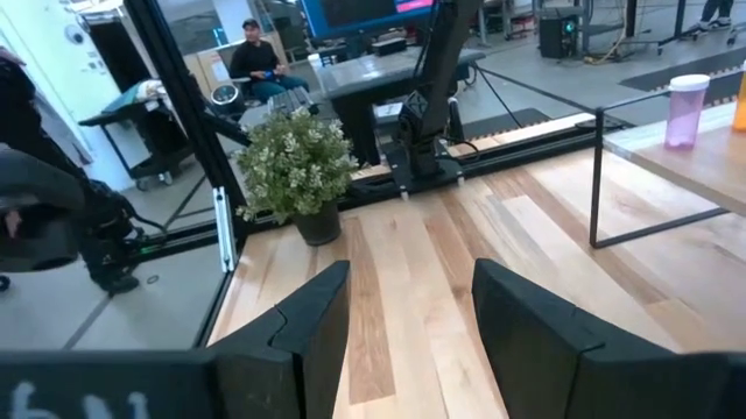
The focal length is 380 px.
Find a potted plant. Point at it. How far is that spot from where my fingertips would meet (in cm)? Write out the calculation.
Where the fingertips would meet: pixel (413, 275), depth: about 10.9 cm
Potted plant: pixel (296, 164), depth: about 52.0 cm
Ahead = object depth - fingertip depth = 52.0 - 10.9 = 41.1 cm
Right of the fingertips: about -12.1 cm
Down from the fingertips: about -8.2 cm
Distance = sqrt(ahead^2 + right^2 + down^2) = sqrt(41.1^2 + (-12.1)^2 + (-8.2)^2) = 43.6 cm
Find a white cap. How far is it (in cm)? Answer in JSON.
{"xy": [692, 82], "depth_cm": 32.2}
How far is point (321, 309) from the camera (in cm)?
7.3
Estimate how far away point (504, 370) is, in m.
0.09
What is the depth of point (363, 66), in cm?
125.9
